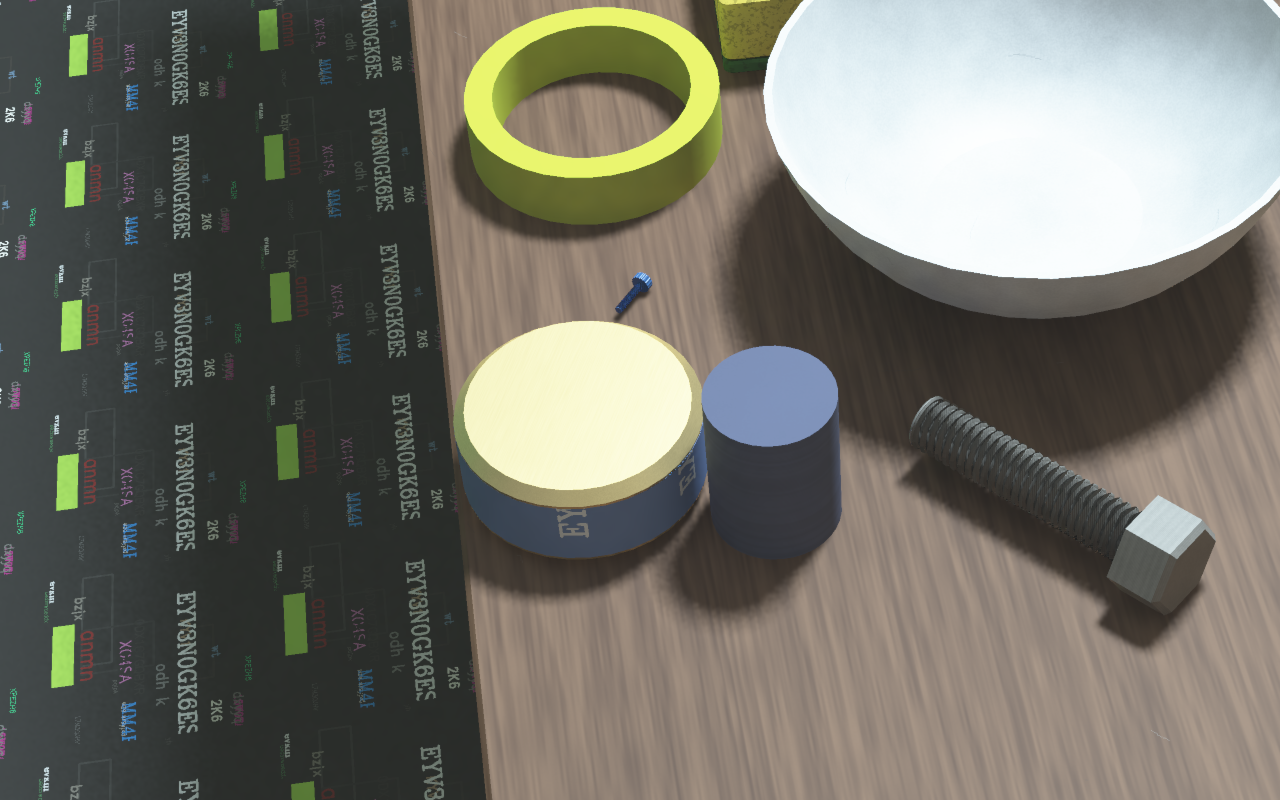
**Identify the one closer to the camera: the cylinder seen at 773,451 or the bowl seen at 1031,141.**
The cylinder.

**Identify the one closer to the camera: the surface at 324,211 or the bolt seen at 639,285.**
The bolt seen at 639,285.

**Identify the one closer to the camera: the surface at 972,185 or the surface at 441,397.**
The surface at 972,185.

